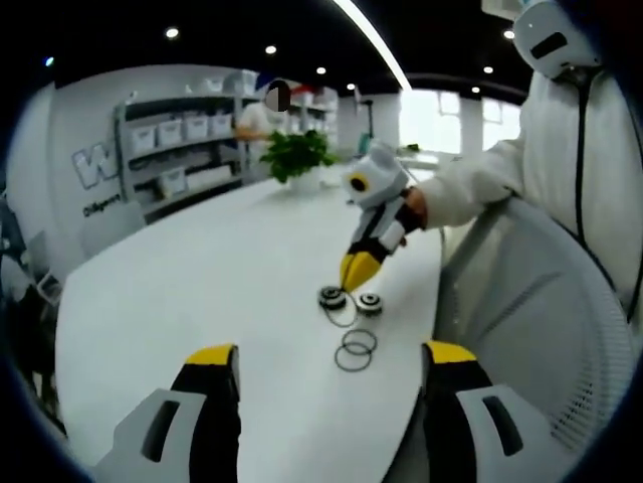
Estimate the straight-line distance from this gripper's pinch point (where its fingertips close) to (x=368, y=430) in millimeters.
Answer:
127

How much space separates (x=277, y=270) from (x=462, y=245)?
365 mm

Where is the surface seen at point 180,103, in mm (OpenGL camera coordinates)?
(-1574, 1557, -1503)

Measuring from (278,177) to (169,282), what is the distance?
0.67 m

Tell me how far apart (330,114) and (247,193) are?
152.86 inches

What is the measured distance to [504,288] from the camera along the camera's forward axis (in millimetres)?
183

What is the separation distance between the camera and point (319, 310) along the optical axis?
0.31 meters

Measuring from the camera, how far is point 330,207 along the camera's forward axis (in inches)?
29.93

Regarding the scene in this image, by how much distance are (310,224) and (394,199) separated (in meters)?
0.38

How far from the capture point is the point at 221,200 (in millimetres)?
1039

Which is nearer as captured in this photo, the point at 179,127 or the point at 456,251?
the point at 456,251

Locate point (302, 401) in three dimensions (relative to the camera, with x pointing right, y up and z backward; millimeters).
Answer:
(-25, -161, -181)

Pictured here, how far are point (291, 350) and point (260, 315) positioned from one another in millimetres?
85

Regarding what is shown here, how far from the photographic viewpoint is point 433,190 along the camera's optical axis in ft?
0.94

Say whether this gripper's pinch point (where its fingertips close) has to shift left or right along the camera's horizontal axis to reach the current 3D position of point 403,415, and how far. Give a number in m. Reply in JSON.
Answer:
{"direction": "right", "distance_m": 0.074}

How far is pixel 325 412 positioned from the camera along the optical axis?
0.17 m

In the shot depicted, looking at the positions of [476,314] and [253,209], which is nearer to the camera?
[476,314]

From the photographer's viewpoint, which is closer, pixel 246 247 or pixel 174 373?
pixel 174 373

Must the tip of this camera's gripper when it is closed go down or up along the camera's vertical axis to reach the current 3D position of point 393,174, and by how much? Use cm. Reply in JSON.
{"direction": "up", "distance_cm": 15.1}

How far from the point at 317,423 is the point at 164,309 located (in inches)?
13.02

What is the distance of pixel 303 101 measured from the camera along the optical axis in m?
3.02

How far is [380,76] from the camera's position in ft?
12.10

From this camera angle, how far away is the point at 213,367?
0.08 meters

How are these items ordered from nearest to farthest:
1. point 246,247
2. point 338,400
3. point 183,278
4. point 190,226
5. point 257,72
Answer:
1. point 338,400
2. point 183,278
3. point 246,247
4. point 190,226
5. point 257,72

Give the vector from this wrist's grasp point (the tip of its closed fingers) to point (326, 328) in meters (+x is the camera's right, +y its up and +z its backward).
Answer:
(-0.004, -0.051, -0.162)

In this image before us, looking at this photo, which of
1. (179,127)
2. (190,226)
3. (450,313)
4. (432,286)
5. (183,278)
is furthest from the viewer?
(179,127)

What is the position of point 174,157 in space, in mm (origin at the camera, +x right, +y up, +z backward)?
(-1875, 1112, -1978)
